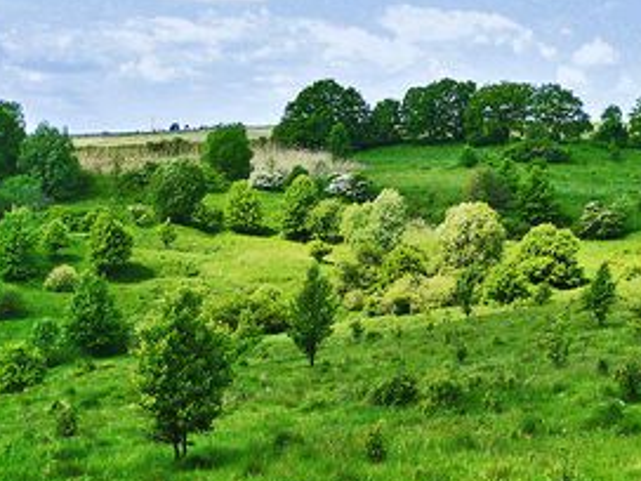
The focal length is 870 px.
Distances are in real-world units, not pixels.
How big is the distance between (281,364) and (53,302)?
106 ft

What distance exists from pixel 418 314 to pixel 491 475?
46.2 m

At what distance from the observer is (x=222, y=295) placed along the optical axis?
67243 mm

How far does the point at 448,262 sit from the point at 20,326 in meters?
38.6

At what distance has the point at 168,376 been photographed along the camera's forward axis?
866 inches

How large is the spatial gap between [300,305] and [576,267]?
4171 centimetres

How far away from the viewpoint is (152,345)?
22691 mm

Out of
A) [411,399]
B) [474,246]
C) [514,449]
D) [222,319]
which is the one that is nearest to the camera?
[514,449]

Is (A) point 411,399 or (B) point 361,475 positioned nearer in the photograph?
(B) point 361,475

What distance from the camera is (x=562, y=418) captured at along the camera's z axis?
84.8 feet

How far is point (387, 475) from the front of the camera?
56.3ft

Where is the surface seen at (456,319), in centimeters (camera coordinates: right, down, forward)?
(838, 501, 5573)

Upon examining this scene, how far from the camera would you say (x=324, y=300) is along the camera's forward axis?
42.6 m

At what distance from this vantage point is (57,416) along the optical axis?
30749mm

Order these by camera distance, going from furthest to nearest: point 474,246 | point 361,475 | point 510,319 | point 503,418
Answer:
1. point 474,246
2. point 510,319
3. point 503,418
4. point 361,475

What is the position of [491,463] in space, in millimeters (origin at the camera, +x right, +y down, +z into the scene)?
(3338, 4407, 17427)

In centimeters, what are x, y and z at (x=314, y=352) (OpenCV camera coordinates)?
(-33, 565, 4381)

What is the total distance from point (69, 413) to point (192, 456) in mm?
8633

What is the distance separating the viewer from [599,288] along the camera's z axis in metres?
48.7

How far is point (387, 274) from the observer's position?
76.9 meters

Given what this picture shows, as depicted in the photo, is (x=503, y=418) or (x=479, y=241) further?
(x=479, y=241)

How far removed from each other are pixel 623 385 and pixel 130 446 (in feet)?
53.7

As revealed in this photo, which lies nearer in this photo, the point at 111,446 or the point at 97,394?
the point at 111,446
